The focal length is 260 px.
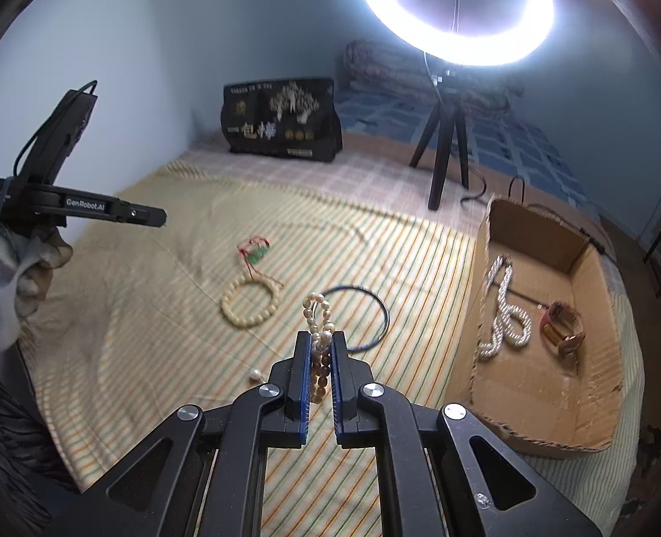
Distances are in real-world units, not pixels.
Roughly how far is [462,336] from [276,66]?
86.9 cm

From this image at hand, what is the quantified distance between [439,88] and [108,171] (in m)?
0.594

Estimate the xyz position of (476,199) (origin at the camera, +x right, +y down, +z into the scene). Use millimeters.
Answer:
(237, -112, 371)

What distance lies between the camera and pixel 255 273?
271mm

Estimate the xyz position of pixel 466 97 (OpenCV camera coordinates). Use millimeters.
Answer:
(546, -678, 784)

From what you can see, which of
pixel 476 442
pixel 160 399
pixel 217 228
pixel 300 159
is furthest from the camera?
pixel 300 159

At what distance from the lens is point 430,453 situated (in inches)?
2.46

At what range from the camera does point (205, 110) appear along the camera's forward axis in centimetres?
51.5

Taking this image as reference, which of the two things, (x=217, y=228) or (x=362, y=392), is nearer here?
(x=362, y=392)

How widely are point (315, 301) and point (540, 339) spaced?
23.9 cm

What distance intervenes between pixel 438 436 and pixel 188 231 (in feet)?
1.171

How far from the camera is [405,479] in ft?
0.140

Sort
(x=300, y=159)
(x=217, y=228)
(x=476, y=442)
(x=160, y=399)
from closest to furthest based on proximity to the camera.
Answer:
1. (x=476, y=442)
2. (x=160, y=399)
3. (x=217, y=228)
4. (x=300, y=159)

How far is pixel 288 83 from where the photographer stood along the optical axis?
37.1 centimetres

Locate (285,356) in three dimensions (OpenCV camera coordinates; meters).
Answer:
(-0.037, 0.074, 0.210)

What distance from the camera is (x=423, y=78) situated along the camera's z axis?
0.809 m

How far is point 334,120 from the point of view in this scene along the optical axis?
401mm

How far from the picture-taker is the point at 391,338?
0.719ft

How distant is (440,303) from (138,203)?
1.621 feet

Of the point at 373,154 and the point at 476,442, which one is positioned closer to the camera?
the point at 476,442

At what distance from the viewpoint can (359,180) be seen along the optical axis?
1.296ft

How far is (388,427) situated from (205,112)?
70.5 cm

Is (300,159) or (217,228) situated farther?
(300,159)
